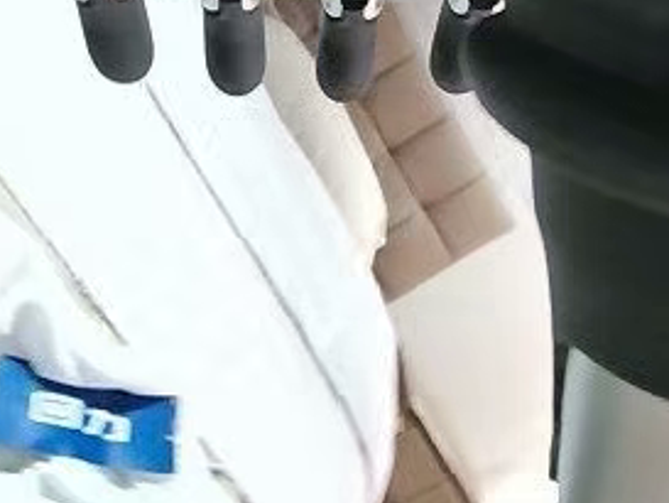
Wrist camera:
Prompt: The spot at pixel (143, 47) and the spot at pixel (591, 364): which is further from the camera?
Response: the spot at pixel (143, 47)

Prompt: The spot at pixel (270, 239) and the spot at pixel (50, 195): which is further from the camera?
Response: the spot at pixel (270, 239)

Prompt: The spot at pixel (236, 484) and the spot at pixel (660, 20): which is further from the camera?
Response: the spot at pixel (236, 484)

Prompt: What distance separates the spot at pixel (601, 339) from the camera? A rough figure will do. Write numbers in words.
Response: six centimetres

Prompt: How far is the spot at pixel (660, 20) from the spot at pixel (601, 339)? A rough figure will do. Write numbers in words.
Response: three centimetres

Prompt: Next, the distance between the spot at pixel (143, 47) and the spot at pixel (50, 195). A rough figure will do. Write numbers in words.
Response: thirty-eight centimetres

